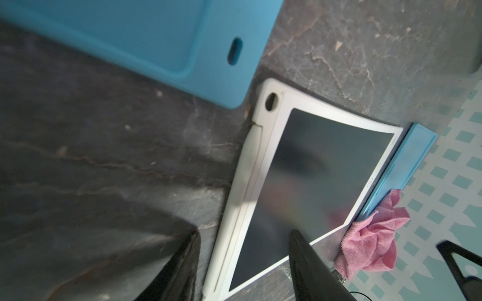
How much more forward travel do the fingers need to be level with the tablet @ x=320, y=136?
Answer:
It's 3.3 centimetres.
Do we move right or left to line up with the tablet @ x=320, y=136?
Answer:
It's right for the tablet @ x=320, y=136.
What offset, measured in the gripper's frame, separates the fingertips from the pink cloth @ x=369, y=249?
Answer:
21.3 centimetres to the right, 18.4 centimetres down and 11.7 centimetres forward.
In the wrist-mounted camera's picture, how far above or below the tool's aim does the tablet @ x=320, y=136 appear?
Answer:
Roughly 4.7 centimetres up.
